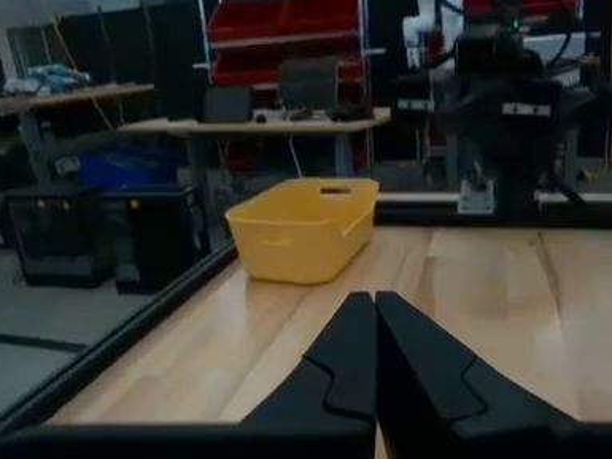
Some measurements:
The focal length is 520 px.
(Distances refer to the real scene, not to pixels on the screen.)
Please give distance of the spot at pixel (213, 10) from the spot at pixel (253, 264).
3.64 m

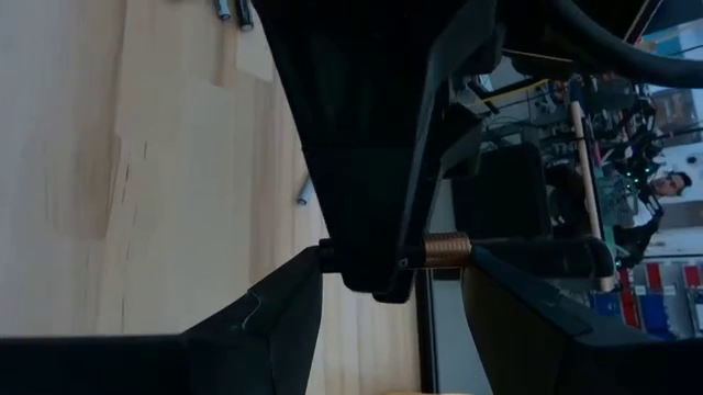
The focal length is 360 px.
Please give distance of the spot at pixel (684, 104) from the spot at pixel (104, 112).
4.20 m

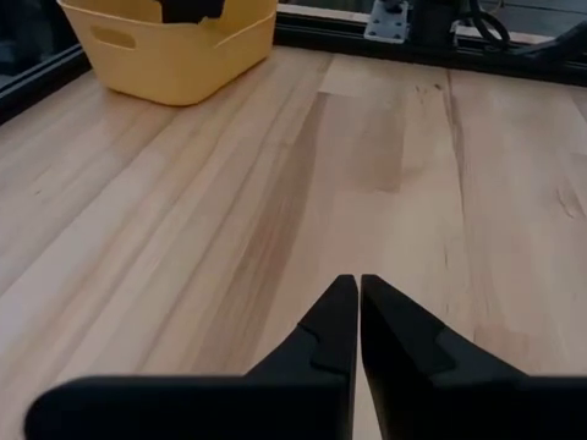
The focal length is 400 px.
Please give distance of the spot at pixel (182, 64) from the spot at pixel (56, 337).
0.25 m

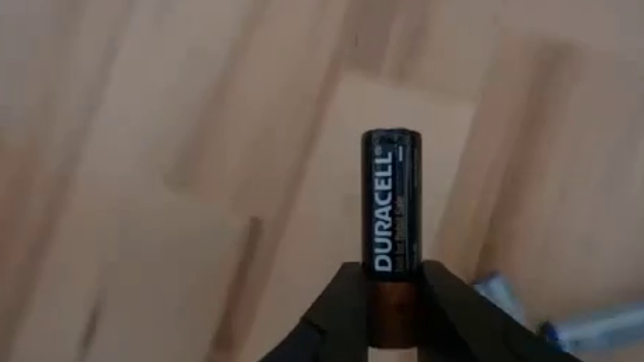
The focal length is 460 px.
Please give distance of the spot at pixel (158, 0) from the spot at pixel (554, 116).
0.12 m

